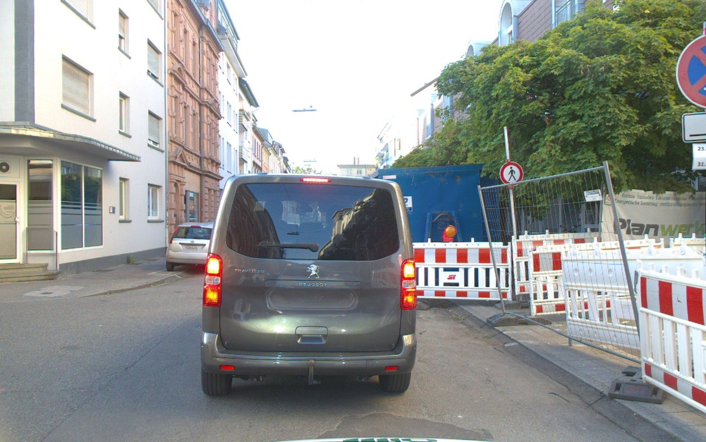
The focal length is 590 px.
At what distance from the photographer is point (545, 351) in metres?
6.94

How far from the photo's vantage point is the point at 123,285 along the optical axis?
47.0 feet

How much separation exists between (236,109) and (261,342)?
150 feet

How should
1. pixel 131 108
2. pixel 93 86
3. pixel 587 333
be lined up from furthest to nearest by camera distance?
pixel 131 108
pixel 93 86
pixel 587 333

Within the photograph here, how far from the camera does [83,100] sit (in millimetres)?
17585

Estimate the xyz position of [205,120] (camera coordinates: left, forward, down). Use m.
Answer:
(8.78, 34.09, -5.28)

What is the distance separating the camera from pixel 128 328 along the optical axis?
335 inches

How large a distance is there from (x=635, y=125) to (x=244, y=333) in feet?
25.0

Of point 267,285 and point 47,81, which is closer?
point 267,285

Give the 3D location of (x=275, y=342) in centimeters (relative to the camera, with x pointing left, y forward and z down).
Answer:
(65, 461, 92)

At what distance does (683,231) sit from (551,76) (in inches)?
147

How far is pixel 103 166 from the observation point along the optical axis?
18639 millimetres

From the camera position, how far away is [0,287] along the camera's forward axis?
1354 centimetres

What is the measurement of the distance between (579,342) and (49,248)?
1367cm

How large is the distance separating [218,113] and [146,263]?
57.9 ft

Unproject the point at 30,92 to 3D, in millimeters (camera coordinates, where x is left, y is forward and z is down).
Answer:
(7781, 14062, -2817)

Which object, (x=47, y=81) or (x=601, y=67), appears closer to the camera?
(x=601, y=67)

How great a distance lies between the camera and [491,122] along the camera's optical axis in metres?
10.9

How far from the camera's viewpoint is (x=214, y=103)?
35711 millimetres

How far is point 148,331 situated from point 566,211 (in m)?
22.6

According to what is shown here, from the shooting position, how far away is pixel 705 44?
489 centimetres

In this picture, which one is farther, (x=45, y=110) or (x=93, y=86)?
(x=93, y=86)

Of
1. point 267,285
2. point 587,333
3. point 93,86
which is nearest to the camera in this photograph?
point 267,285
